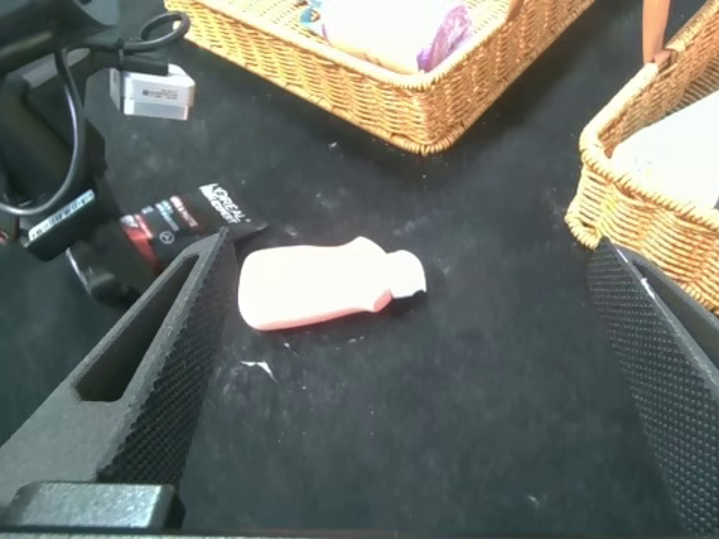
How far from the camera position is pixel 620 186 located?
0.25 m

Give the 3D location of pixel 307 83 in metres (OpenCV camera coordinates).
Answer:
(-0.044, -0.160, 0.419)

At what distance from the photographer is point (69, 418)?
0.256 feet

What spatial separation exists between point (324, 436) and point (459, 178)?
200 millimetres

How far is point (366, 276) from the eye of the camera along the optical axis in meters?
0.30

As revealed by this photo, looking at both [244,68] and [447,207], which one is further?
[244,68]

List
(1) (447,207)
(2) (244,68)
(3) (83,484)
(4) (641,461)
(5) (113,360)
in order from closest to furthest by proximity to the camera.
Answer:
(3) (83,484) < (5) (113,360) < (4) (641,461) < (1) (447,207) < (2) (244,68)

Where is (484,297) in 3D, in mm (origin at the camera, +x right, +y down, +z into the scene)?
(77, 17, 297)

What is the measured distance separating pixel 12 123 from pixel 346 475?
0.26m

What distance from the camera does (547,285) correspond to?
291 millimetres

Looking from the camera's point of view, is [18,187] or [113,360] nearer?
[113,360]

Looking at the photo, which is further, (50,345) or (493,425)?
(50,345)

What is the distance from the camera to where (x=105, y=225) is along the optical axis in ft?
0.97

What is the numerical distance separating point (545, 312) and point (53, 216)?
0.952 ft

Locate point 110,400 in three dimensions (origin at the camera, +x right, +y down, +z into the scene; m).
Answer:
(-0.044, 0.023, 0.087)

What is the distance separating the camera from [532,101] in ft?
1.23

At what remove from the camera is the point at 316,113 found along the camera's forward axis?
43.0 centimetres

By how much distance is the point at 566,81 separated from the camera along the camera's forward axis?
0.38 metres

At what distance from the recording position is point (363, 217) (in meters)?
0.35

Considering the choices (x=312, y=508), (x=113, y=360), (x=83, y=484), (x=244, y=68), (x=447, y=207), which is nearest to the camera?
(x=83, y=484)

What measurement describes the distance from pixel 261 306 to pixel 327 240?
7.4 centimetres

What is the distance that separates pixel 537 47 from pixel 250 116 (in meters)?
0.25

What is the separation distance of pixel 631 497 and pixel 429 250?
178 mm
